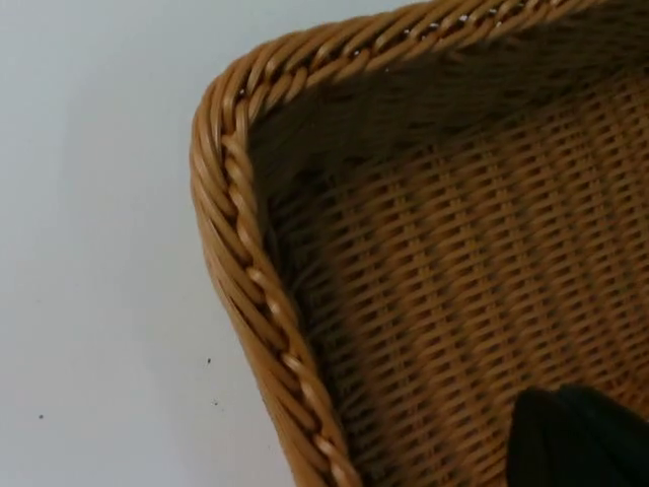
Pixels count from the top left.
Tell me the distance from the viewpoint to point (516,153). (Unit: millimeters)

269 mm

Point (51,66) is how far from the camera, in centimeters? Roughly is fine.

21 cm

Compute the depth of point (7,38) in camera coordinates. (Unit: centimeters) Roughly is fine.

20 cm

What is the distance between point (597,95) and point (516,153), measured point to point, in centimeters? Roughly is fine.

6 cm

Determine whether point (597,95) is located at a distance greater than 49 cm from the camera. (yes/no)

no

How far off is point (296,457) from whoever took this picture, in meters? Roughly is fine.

0.16 m

